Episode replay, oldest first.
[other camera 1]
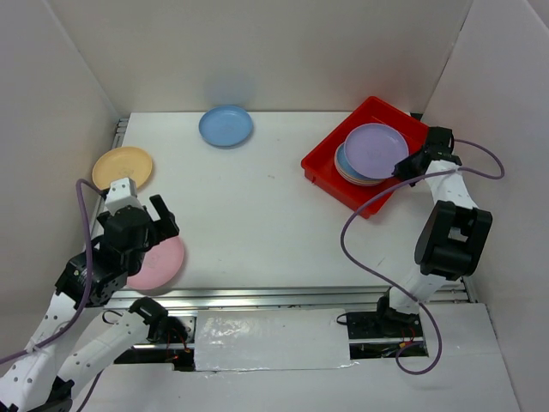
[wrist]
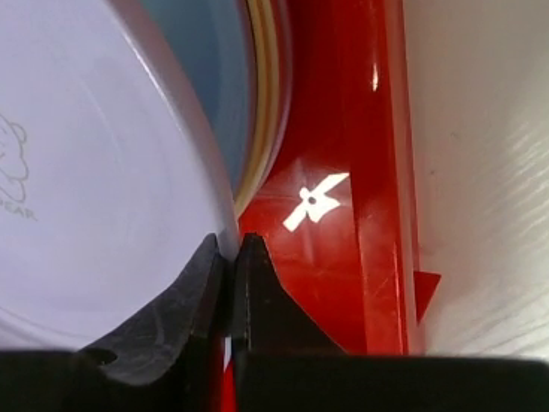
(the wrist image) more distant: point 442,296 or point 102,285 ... point 442,296
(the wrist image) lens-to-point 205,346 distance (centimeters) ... 8.1
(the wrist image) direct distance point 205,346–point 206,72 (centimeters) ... 13.0
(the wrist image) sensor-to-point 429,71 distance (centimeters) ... 22.3
